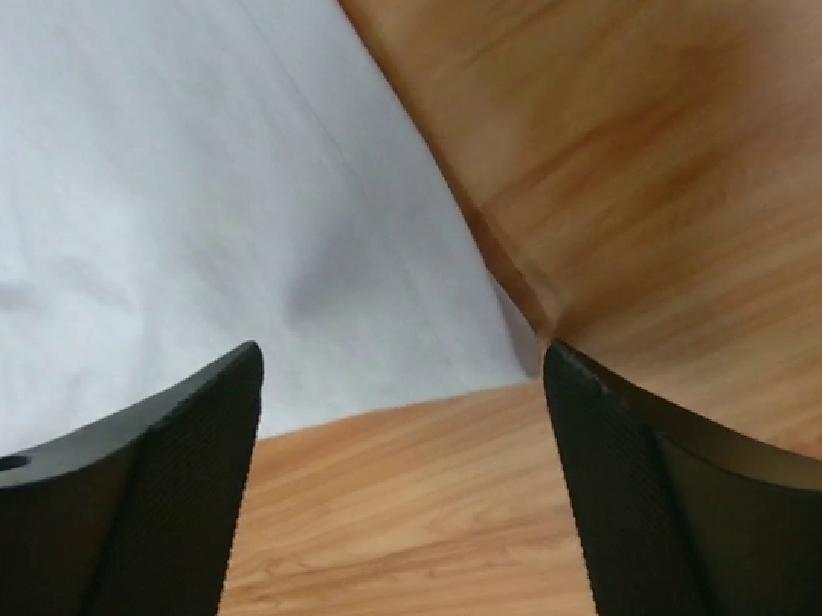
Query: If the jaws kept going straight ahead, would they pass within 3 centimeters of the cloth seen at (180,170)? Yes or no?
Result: no
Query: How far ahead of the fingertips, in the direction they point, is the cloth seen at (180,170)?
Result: 4.0 centimeters
